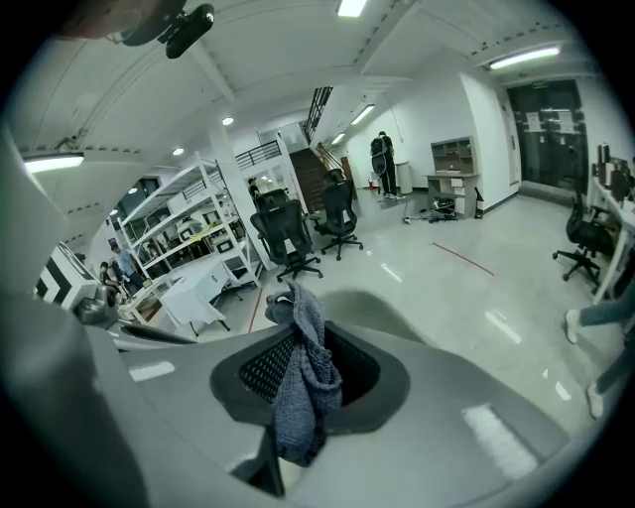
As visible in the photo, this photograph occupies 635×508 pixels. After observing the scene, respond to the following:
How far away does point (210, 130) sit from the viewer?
63.52 inches

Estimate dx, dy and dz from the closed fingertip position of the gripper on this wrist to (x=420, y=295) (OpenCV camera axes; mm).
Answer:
(906, 334, 999)

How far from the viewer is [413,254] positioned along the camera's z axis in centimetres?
161.0

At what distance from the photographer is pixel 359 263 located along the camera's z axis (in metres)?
1.831

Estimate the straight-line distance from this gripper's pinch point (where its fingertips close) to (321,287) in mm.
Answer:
1599

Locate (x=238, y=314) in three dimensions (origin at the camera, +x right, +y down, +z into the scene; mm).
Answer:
(-933, 786, 1651)

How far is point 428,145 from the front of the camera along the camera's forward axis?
7.111 feet

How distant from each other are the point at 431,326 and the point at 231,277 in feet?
6.898

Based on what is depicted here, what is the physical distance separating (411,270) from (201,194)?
8.402 feet

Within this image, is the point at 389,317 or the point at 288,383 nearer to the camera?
the point at 288,383

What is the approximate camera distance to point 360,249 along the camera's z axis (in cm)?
210.9

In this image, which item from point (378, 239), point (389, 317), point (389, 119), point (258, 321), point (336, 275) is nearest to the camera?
point (389, 317)

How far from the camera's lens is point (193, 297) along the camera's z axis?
3.826 feet

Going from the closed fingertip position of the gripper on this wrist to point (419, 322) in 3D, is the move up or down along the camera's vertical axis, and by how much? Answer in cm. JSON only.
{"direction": "down", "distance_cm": 47.7}

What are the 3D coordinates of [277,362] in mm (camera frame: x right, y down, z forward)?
(-23, 70, 80)

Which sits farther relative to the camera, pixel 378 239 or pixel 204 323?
pixel 378 239

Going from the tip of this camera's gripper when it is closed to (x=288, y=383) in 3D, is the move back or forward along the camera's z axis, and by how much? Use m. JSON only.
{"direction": "back", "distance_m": 0.025}

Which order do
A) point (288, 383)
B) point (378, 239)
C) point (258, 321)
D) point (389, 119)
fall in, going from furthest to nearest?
point (389, 119), point (378, 239), point (258, 321), point (288, 383)

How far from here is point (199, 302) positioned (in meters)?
1.180

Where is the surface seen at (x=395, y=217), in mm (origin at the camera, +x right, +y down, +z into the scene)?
(1494, -598, 2569)

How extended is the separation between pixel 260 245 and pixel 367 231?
1.833 meters

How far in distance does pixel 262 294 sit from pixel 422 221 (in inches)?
108.87

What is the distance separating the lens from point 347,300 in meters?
0.392

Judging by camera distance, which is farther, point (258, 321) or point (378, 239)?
point (378, 239)

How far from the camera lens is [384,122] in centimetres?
299.5

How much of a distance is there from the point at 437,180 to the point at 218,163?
3.749 metres

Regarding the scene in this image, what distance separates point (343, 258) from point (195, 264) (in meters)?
2.253
